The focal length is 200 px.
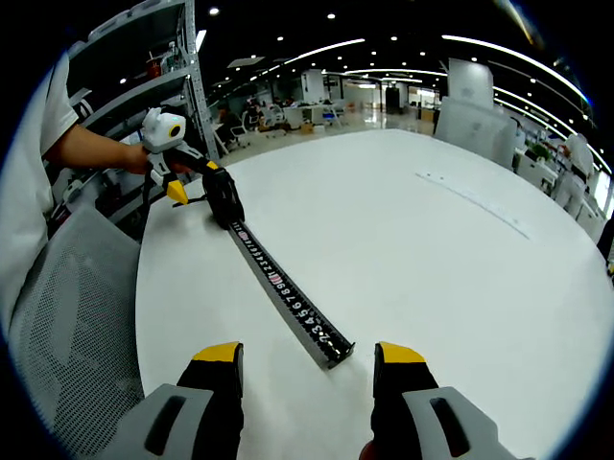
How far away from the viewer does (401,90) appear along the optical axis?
4.08m

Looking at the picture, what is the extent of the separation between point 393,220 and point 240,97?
241.35 inches

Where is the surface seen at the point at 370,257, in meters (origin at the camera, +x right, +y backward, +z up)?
(0.065, -0.212, -0.016)

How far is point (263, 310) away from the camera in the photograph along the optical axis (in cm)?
17.8

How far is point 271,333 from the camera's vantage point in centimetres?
16.0

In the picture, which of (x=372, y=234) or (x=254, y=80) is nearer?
(x=372, y=234)

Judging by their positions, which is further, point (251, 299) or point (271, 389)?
point (251, 299)

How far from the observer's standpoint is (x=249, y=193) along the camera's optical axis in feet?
1.30

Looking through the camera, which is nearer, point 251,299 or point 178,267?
point 251,299

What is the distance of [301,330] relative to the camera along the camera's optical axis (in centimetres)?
16.1

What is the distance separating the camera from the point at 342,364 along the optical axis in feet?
0.44

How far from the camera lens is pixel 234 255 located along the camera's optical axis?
23.9 cm

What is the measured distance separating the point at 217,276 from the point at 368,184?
27.9cm

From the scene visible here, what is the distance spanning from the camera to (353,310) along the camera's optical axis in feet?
0.56

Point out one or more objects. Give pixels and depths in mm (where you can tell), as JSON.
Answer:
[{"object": "grey mesh chair", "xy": [67, 317]}, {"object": "blade", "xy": [283, 282], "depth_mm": 197}, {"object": "case", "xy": [223, 196], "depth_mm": 286}]

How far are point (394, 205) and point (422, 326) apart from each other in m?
0.19

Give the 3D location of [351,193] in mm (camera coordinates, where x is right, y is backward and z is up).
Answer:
(67, -317, 80)

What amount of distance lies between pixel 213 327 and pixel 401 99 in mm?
6364
